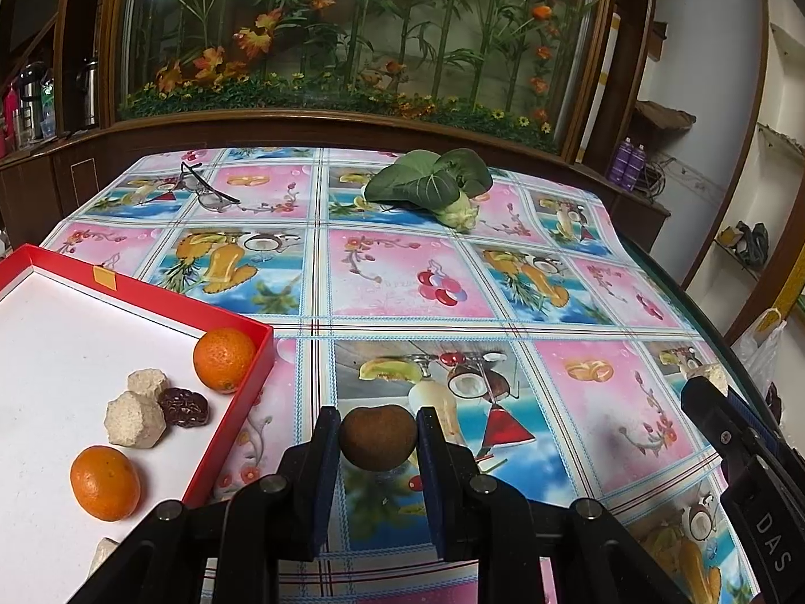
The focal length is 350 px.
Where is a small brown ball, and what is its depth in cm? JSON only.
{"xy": [376, 438], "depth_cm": 10.3}
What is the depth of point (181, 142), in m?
0.920
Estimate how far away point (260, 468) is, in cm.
14.2
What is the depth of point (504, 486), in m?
0.072
